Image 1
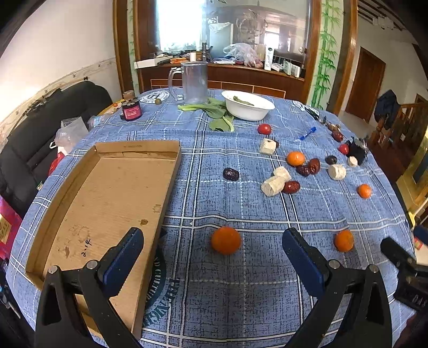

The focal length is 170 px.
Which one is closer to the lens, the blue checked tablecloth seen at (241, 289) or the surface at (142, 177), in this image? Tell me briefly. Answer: The blue checked tablecloth seen at (241, 289), I think.
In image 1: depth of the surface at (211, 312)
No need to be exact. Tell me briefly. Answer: Approximately 132 mm.
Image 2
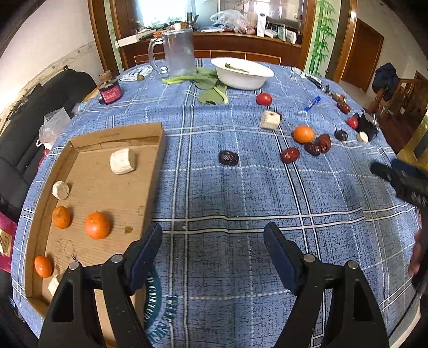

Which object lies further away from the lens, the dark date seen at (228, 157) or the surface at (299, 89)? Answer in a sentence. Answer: It's the surface at (299, 89).
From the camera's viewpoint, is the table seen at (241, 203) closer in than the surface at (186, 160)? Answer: Yes
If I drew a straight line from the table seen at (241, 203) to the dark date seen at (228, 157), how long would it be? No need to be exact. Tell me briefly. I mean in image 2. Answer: Looks like 61 mm.
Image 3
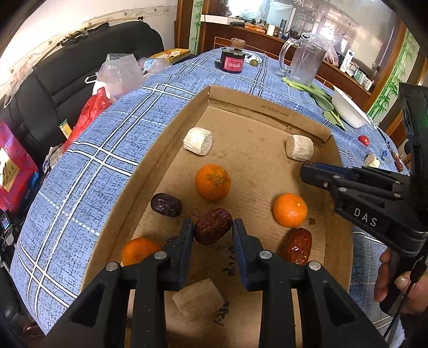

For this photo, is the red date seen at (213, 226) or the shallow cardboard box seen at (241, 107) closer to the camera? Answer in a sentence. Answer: The red date is closer to the camera.
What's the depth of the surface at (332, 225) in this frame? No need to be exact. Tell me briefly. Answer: Close to 144 mm.
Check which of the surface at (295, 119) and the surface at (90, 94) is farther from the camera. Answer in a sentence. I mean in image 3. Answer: I think the surface at (90, 94).
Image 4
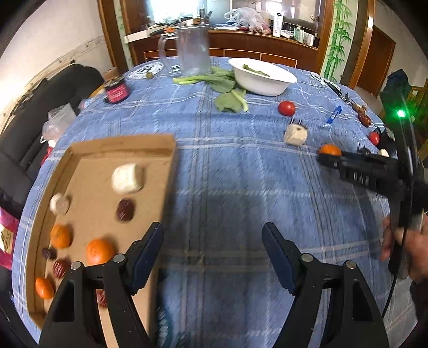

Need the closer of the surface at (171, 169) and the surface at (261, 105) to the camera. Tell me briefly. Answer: Closer: the surface at (171, 169)
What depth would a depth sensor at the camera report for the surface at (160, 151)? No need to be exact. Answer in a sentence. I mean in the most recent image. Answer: The surface at (160, 151) sits about 204 mm away.
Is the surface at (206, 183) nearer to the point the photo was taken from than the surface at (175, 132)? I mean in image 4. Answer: Yes
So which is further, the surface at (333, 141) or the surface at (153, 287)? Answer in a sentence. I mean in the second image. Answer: The more distant is the surface at (333, 141).
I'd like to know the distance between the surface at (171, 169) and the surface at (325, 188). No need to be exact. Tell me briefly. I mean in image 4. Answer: About 199 mm, straight-line.
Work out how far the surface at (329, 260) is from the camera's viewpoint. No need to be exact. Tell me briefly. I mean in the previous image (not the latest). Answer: Around 126 mm.
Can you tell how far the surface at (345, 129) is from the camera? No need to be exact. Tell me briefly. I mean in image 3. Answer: Roughly 296 mm.
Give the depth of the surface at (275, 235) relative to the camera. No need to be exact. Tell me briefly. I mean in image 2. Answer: Approximately 92 mm.
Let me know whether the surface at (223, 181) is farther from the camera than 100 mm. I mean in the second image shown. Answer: Yes
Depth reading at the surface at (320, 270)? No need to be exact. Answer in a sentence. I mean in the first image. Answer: I'd estimate 57 mm.
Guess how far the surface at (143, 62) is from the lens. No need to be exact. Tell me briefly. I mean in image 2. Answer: 857 mm from the camera.
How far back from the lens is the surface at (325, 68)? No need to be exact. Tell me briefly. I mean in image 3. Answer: Roughly 601 mm.
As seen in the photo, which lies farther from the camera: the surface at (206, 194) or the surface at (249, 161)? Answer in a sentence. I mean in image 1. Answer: I think the surface at (249, 161).
